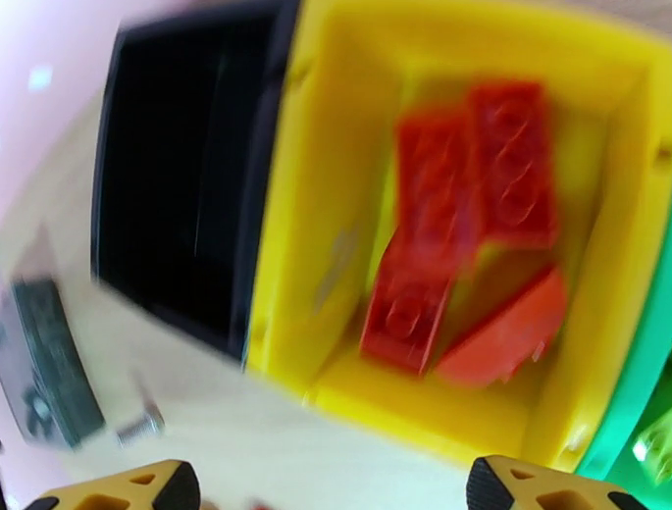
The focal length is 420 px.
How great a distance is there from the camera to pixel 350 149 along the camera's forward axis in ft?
0.504

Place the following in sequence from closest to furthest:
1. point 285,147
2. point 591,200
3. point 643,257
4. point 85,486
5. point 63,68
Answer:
point 85,486
point 643,257
point 285,147
point 591,200
point 63,68

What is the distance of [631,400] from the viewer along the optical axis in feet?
0.285

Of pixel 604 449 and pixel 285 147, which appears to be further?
pixel 285 147

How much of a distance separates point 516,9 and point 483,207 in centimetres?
7.8

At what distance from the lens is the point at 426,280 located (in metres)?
0.174

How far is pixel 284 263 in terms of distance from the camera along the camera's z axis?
0.137m

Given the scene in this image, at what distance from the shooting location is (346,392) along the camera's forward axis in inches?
6.92

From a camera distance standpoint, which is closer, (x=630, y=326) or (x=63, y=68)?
(x=630, y=326)

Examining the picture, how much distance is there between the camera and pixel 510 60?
0.126m

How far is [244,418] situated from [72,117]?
13.02 inches

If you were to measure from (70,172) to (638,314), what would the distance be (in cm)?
44.5

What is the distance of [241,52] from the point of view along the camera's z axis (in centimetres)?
21.9

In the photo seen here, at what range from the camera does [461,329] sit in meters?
0.187

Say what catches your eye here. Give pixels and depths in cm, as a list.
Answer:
- yellow bin [608,294]: 9.8 cm

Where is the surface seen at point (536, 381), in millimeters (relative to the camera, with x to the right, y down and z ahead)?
(94, 58, 170)

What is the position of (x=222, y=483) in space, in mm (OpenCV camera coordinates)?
(-95, 189, 296)

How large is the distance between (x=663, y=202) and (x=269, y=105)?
12.4cm
